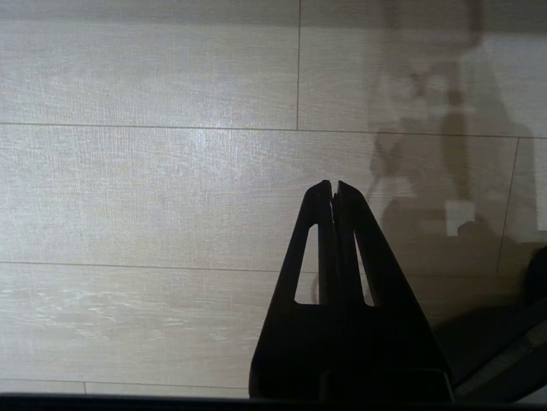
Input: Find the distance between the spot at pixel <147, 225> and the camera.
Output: Roughly 529 mm from the viewpoint.
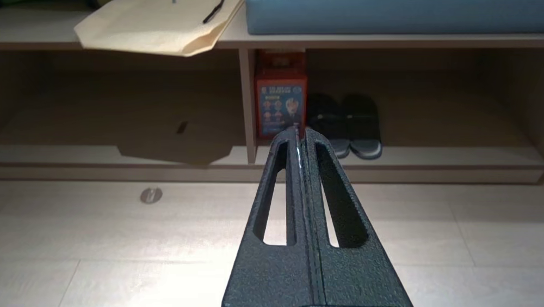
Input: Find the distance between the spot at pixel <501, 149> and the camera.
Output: Roughly 980 mm from the viewpoint.
